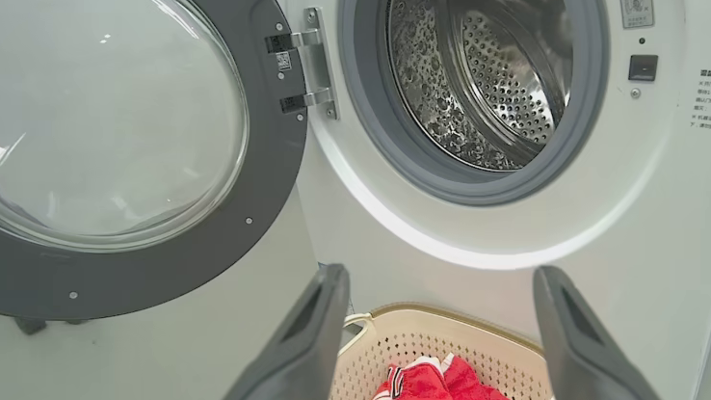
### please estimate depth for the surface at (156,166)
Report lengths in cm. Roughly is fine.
approx. 56cm

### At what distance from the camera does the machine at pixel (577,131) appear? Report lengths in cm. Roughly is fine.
approx. 46cm

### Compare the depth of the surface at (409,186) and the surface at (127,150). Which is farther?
the surface at (409,186)

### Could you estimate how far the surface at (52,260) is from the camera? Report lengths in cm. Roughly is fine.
approx. 52cm

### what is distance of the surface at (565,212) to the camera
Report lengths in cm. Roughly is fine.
approx. 50cm

